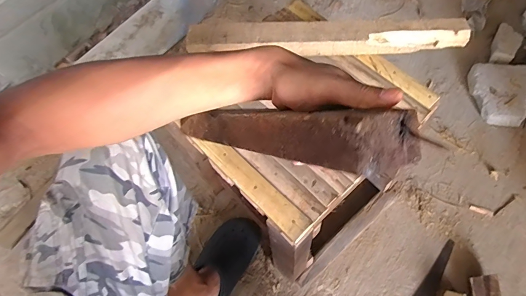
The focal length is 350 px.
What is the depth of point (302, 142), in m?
0.316
